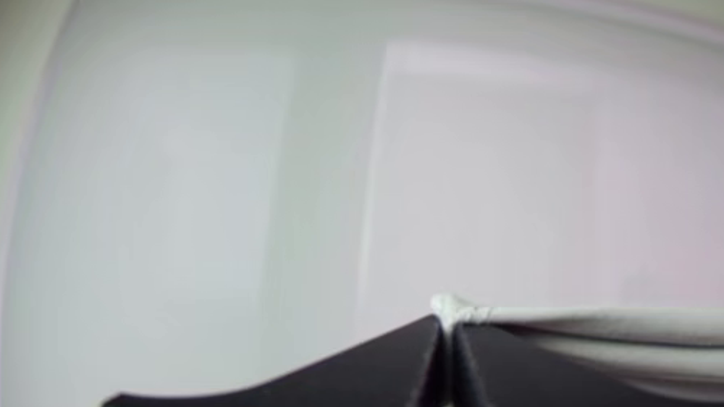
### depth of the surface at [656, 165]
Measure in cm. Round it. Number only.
62

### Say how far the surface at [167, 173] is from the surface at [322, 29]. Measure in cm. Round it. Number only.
31

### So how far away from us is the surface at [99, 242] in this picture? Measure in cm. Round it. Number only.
69

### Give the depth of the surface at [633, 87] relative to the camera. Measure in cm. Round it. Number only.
65

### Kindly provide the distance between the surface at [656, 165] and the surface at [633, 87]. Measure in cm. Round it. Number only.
13

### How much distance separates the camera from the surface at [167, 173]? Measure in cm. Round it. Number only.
70

